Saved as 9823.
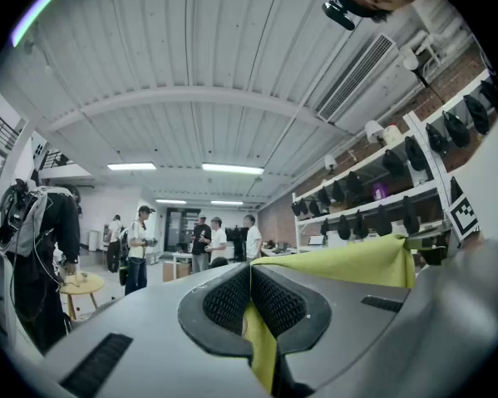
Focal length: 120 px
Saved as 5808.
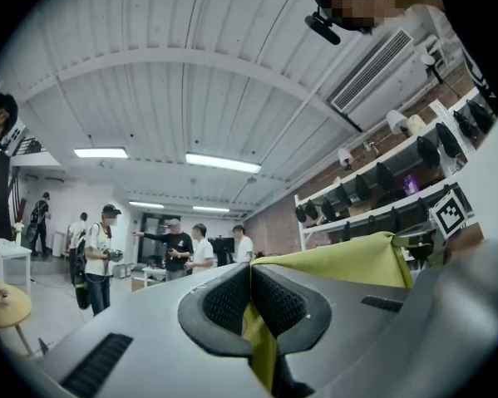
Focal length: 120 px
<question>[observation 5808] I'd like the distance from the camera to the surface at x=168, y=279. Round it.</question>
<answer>About 1.5m.</answer>
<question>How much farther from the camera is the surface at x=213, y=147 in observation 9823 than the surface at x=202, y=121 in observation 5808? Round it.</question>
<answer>0.8m.</answer>
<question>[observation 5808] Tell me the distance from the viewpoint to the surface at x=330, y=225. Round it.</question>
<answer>About 1.3m.</answer>
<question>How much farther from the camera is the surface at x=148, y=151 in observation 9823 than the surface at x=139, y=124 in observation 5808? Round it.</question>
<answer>0.8m.</answer>
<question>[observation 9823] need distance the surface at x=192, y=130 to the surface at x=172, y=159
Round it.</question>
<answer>About 1.1m.</answer>
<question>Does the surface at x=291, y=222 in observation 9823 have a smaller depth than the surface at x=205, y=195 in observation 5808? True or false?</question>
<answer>True.</answer>
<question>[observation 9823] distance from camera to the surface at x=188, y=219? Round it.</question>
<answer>About 5.4m.</answer>
